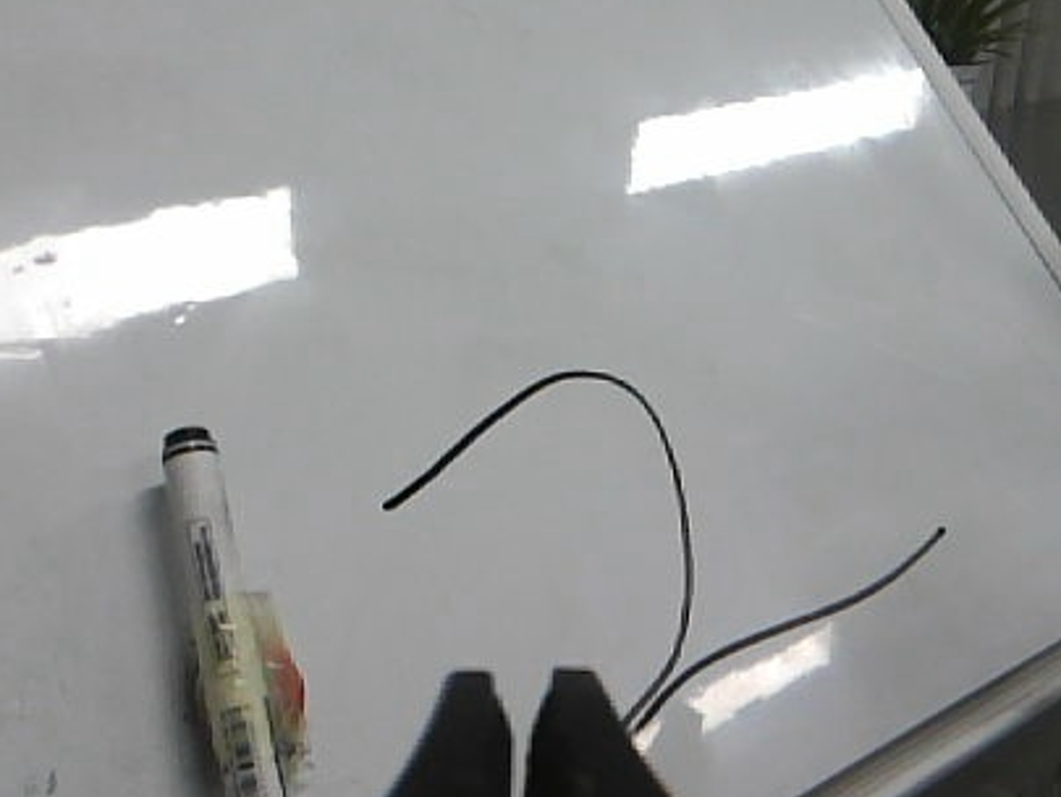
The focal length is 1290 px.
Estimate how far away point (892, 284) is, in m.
0.586
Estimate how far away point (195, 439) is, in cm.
36.3
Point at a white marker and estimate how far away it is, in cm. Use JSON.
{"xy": [231, 656], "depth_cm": 34.2}
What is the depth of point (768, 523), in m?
0.480
